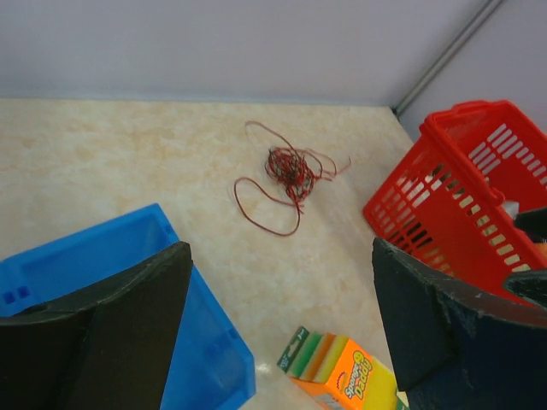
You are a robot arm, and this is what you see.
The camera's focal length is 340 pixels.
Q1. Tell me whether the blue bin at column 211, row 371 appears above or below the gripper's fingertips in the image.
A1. Below.

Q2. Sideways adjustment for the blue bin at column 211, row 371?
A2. 8.4 centimetres left.

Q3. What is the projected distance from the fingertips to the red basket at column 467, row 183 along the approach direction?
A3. Roughly 24.1 centimetres.

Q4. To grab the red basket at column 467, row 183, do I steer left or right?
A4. Right.

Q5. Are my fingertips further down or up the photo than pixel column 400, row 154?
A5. Down.

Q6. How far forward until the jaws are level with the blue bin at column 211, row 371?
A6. Roughly 2.6 centimetres.

